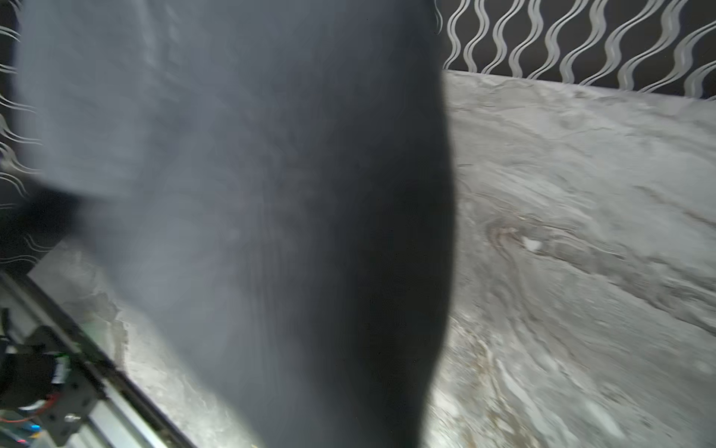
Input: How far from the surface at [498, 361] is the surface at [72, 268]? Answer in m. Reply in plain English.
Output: It's about 0.732 m.
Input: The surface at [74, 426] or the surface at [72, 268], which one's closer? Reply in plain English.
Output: The closer one is the surface at [74, 426].
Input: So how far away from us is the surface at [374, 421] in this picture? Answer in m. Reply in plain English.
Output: 0.062 m, roughly.
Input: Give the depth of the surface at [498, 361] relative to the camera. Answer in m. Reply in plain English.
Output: That's 0.289 m.
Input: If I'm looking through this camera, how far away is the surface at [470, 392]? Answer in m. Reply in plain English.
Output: The depth is 0.282 m.
